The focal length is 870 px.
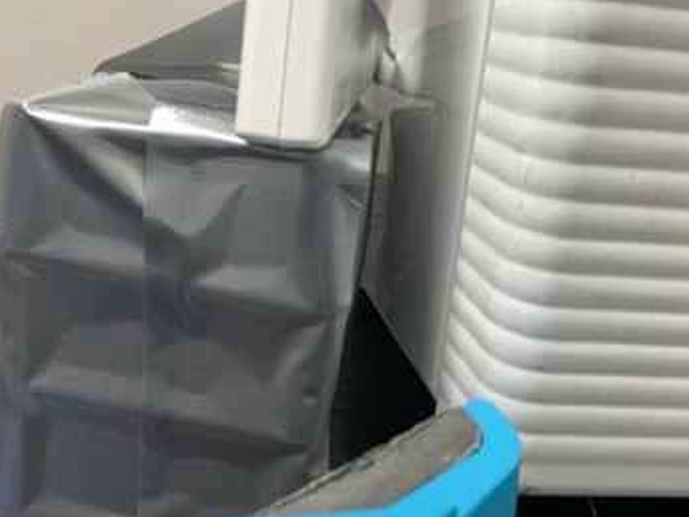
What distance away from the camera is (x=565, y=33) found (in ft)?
0.550

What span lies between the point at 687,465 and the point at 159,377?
0.409ft

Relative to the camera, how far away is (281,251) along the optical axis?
0.199 m

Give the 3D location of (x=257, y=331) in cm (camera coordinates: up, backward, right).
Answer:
(-1.7, -20.5, -2.1)

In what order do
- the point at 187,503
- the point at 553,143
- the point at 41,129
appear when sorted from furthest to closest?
the point at 187,503 > the point at 41,129 > the point at 553,143

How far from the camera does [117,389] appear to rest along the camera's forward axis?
0.214 meters

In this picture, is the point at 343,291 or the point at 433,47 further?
the point at 433,47

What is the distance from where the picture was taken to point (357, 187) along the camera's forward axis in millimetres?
193

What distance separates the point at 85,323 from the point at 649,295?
0.129m

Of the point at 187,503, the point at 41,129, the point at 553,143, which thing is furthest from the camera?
the point at 187,503

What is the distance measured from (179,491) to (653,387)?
0.119 meters

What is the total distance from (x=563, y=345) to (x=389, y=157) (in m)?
0.119

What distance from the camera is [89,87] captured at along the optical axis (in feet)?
0.675

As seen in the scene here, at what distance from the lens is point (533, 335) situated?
18.1 centimetres

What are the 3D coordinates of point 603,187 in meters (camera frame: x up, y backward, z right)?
(0.014, -0.174, 0.052)

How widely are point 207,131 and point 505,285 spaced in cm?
7.3

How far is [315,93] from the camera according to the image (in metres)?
0.183

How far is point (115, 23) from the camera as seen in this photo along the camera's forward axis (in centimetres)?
85.1

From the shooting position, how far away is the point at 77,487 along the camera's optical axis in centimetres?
22.3

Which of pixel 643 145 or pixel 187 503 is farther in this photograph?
pixel 187 503

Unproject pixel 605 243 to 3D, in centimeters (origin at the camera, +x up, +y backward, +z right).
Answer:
(0.3, -17.7, 5.3)

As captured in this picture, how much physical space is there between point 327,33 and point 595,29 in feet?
0.175

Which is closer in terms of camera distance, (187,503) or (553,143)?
(553,143)
